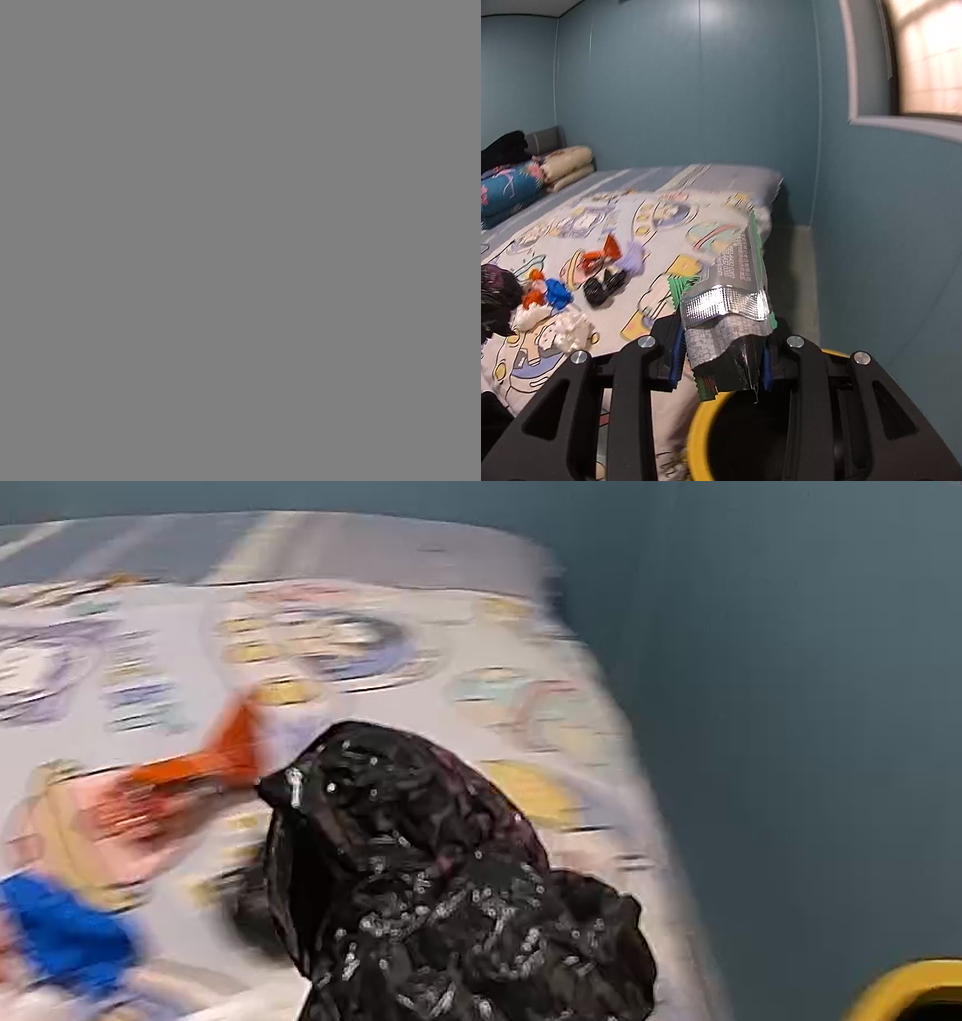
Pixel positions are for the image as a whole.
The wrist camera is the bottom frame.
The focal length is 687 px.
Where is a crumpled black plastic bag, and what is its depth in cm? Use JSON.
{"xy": [455, 945], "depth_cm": 8.5}
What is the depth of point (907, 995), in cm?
34.5
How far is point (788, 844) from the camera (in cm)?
89.3
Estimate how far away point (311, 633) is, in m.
0.731
